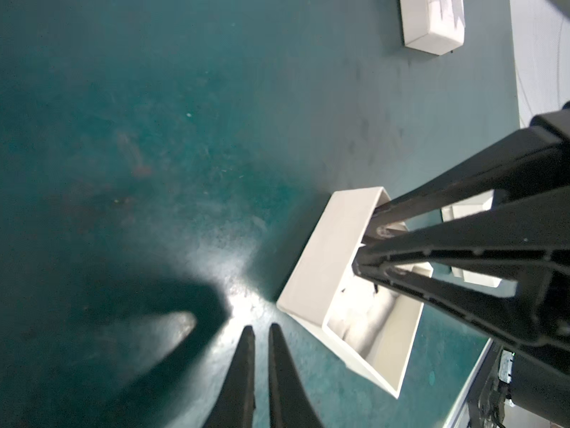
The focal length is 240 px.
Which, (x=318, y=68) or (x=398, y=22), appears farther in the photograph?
(x=398, y=22)

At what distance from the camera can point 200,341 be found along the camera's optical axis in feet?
0.322

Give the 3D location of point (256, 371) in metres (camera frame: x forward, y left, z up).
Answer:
(0.115, 0.014, -0.070)

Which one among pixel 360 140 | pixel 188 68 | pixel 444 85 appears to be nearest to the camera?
pixel 188 68

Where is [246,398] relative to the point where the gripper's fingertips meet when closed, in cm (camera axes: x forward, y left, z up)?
(-3.1, 0.1, 0.1)

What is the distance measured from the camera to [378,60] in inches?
7.20

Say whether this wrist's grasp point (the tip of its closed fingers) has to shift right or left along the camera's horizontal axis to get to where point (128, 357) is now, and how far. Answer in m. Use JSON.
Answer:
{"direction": "left", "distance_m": 0.046}

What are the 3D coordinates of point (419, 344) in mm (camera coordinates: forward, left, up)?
(222, -114, -105)

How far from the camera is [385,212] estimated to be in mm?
133

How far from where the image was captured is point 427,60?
0.234 meters

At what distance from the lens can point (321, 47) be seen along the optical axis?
144 mm

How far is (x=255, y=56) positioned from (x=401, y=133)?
5.51 inches

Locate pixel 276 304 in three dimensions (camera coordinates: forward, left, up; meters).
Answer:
(0.123, 0.005, -0.042)

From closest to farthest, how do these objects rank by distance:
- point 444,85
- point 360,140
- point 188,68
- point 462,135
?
point 188,68
point 360,140
point 444,85
point 462,135

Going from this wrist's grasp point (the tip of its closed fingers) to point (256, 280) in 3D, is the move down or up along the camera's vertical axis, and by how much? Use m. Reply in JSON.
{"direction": "up", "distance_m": 0.018}

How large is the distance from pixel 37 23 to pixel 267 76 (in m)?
0.087

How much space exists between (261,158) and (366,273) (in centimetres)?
8.1

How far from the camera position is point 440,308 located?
0.129 meters

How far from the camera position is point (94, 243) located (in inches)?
2.94

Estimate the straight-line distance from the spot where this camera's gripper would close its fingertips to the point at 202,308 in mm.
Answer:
27

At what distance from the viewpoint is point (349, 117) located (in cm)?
16.1

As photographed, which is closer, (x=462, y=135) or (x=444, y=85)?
(x=444, y=85)

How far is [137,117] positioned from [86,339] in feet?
0.241

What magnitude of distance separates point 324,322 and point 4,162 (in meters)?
0.120

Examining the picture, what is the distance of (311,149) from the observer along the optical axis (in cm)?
13.9

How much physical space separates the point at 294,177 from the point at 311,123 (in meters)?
0.033

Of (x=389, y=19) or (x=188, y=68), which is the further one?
(x=389, y=19)
